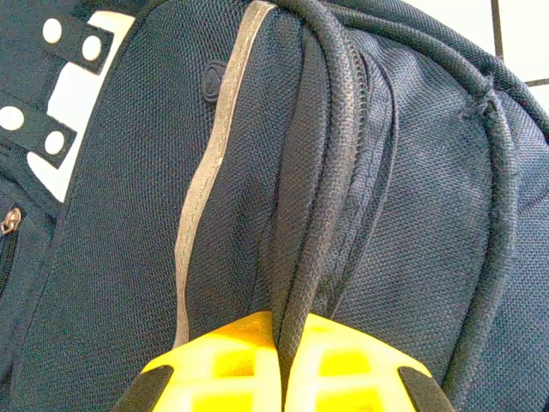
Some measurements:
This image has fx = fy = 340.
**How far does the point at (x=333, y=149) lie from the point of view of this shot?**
About 8.1 cm

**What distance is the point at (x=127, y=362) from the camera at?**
About 13.5 cm

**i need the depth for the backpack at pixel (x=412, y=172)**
About 10.8 cm

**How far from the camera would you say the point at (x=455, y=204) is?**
About 10.5 cm

